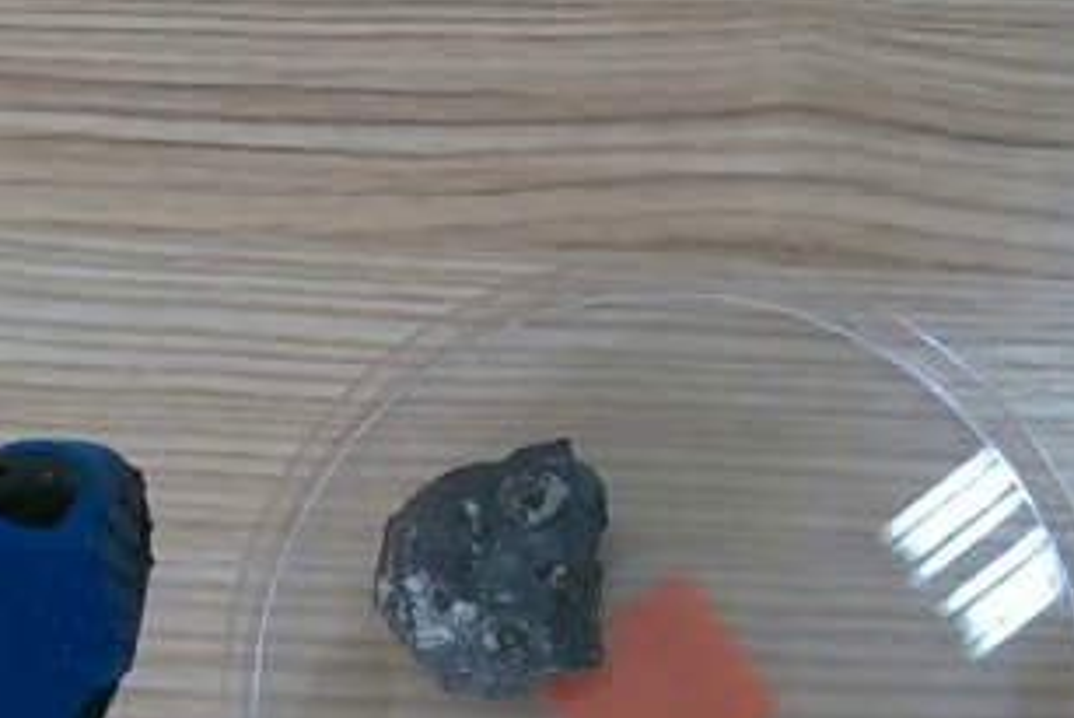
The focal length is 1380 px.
Check whether the width of the dark grey mineral is under 5 centimeters. (Y/N)
Y
depth of the dark grey mineral
Its depth is about 15.5 centimeters.
